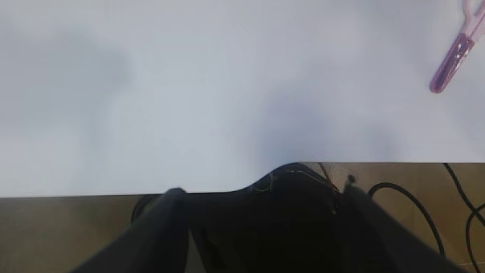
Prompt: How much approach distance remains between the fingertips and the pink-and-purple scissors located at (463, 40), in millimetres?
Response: ~308 mm

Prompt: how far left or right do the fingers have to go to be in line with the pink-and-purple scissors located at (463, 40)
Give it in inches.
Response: 8.1 in to the right

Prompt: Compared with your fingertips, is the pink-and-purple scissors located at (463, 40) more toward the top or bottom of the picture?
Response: top

